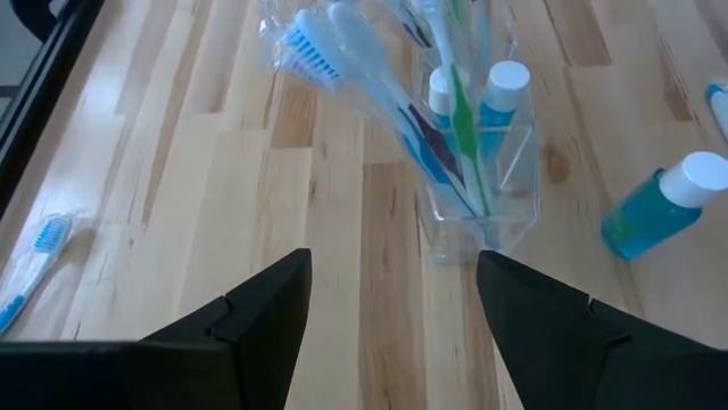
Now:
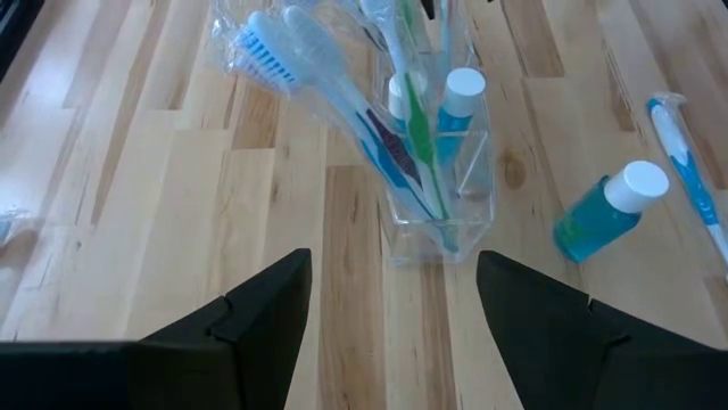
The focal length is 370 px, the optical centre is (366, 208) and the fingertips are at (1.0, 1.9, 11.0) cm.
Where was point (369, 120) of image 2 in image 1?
[411, 115]
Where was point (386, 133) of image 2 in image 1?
[427, 129]
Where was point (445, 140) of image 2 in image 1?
[487, 136]
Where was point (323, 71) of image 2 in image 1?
[366, 66]
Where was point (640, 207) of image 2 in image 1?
[701, 201]
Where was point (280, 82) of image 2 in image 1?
[324, 78]
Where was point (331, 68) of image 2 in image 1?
[374, 64]
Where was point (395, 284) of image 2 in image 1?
[434, 281]
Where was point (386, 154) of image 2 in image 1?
[428, 149]
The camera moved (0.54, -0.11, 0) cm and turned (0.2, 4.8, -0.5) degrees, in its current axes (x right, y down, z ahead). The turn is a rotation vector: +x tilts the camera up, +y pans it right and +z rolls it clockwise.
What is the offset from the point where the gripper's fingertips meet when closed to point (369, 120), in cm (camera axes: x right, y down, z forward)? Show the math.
Same point in image 1: (411, 115)
Lens distortion: small
Without the rotation = (411, 115) rotated by (-0.2, -4.8, 0.5) degrees = (381, 117)
Shift in x = 381 - 369 = 12 px
Pixels from centre = 381 - 366 = 15 px
Depth = (focal length · move right - pixels from centre · move ahead) / shift = (370 · 0.54 - 15 · 0) / 12 = (199.8 - 0) / 12 = 199.8 / 12 = 16.7 cm
Right of the camera = (x - centre x) · depth / focal length = (369 - 366) · 16.7 / 370 = 0.1 cm
Down from the camera = (y - centre y) · depth / focal length = (120 - 208) · 16.7 / 370 = -4.0 cm
From the fingertips = (right, down, depth) - fingertips = (0.1, -4.0, 16.7) - (1.0, 1.9, 11.0) = (-0.9, -5.9, 5.7) cm
Between the fingers? no
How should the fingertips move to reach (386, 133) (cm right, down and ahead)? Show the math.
Same point in image 1: (427, 129)
Lens distortion: small, but the parallax is too slight for a reliable depth
Estimated depth ≈ 18.3 cm
Right of the camera = (x - centre x) · depth / focal length = (386 - 366) · 18.3 / 370 = 1.0 cm
Down from the camera = (y - centre y) · depth / focal length = (133 - 208) · 18.3 / 370 = -3.7 cm
From the fingertips = (right, down, depth) - fingertips = (1.0, -3.7, 18.3) - (1.0, 1.9, 11.0) = (0.0, -5.6, 7.3) cm
Between the fingers? no
